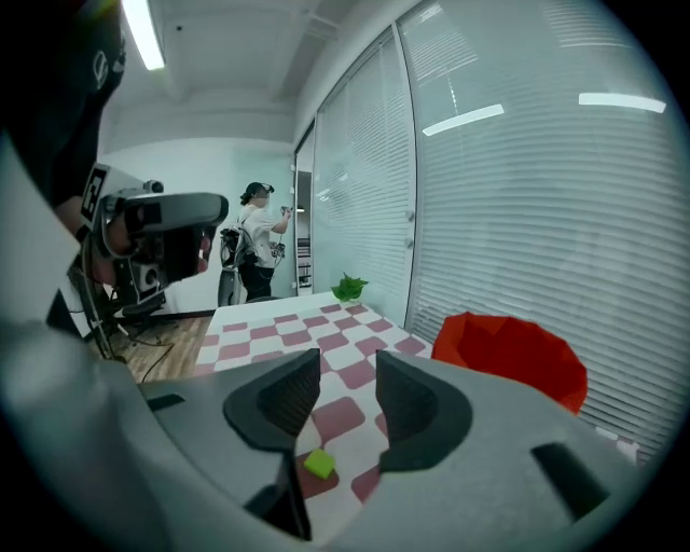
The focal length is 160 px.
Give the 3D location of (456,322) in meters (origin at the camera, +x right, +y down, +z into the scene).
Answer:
(0.140, 0.064, 0.181)

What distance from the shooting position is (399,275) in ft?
2.165

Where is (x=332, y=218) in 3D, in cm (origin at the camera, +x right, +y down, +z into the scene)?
(-10.4, -40.1, 114.8)

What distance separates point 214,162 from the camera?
1571 millimetres

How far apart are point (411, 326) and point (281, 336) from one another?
0.495 meters

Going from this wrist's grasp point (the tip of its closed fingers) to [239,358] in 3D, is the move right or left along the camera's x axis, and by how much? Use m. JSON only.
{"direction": "left", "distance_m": 0.267}

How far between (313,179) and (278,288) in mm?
1656

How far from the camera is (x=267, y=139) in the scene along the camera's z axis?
185.4cm

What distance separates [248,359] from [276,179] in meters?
2.471

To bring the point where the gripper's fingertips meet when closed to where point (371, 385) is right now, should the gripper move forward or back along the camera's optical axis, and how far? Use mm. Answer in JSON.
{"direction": "forward", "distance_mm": 194}

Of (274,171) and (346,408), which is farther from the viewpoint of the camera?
(274,171)

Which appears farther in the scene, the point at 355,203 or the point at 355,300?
the point at 355,203

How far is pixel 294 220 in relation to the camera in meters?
2.315

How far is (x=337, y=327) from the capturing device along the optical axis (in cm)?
53.0

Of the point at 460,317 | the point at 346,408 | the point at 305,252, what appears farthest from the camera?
the point at 305,252

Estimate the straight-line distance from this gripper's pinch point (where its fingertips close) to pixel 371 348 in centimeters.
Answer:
36.1

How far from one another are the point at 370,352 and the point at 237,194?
8.150ft

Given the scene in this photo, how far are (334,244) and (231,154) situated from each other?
7.009 feet

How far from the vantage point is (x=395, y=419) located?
7.8 centimetres

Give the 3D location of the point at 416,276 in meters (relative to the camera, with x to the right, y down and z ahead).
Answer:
(0.265, 0.013, 0.590)

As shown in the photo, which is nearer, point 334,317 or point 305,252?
point 334,317

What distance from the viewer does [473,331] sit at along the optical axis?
0.597 ft

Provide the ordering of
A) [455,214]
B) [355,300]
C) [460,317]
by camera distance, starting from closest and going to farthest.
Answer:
[460,317]
[455,214]
[355,300]

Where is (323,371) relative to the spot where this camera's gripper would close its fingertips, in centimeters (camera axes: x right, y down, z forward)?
(-4.5, 17.2, 23.2)

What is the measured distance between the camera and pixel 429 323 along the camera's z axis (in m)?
0.556

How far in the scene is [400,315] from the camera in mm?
658

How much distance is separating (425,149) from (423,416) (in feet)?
2.326
